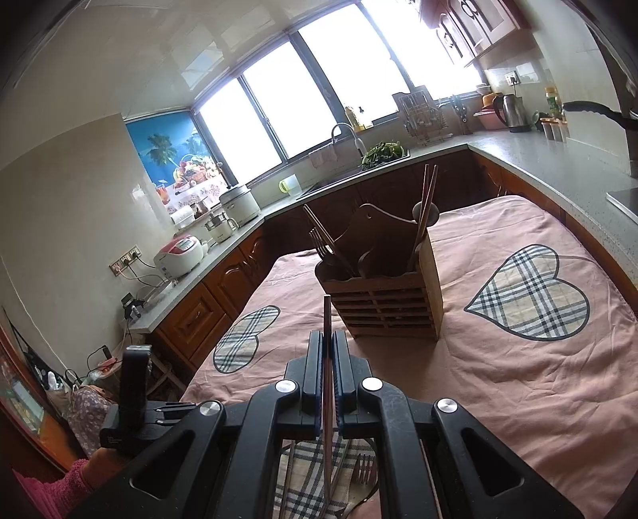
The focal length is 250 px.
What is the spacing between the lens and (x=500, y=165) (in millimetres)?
649

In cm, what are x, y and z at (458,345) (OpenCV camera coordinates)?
(17.5, 9.4, 27.7)

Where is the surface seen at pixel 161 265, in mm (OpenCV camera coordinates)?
(-1015, -54, 1291)

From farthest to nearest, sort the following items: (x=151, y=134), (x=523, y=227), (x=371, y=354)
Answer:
(x=151, y=134) > (x=523, y=227) > (x=371, y=354)

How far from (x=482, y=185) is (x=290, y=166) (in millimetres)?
1560

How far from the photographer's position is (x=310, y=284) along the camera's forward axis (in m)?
0.606

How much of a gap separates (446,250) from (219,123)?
2637 millimetres

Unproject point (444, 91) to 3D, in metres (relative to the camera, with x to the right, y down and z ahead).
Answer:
(0.950, -1.445, 1.374)

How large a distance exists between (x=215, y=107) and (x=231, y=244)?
70.48 inches

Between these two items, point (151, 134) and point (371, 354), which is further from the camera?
point (151, 134)

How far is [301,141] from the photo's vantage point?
80.41 inches

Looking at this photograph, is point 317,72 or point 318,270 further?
point 317,72

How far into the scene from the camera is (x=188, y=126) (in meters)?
1.951

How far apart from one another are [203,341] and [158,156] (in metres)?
1.718

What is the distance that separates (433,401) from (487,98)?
1845 mm

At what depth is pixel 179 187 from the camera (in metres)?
1.836

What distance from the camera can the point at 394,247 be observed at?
317 mm

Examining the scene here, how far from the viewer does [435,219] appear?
0.281 m

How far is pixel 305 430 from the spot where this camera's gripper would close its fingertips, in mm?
62

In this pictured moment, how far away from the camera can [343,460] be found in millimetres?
218

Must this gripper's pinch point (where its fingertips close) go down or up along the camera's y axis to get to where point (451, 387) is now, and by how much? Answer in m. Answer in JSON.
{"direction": "down", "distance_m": 0.094}

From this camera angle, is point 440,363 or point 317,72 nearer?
point 440,363

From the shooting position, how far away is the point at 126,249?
4.088 ft

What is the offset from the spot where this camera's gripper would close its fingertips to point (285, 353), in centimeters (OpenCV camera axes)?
(-7.1, 10.7, 29.4)

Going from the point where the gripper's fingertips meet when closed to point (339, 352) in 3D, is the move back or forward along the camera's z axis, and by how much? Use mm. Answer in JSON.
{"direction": "back", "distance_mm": 26}

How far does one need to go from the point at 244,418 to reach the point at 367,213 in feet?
0.969

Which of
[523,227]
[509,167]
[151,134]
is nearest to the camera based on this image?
[523,227]
